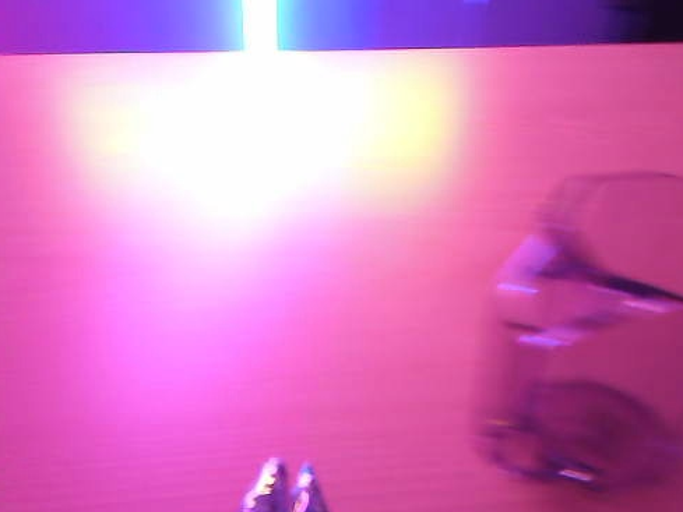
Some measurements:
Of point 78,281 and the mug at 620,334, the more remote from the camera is point 78,281.
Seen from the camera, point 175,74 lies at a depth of 617 mm.
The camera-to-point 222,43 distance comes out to 1798 mm.
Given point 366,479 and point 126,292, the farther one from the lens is point 126,292.
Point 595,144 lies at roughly 497 mm from the camera.
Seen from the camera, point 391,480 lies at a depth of 251 mm.
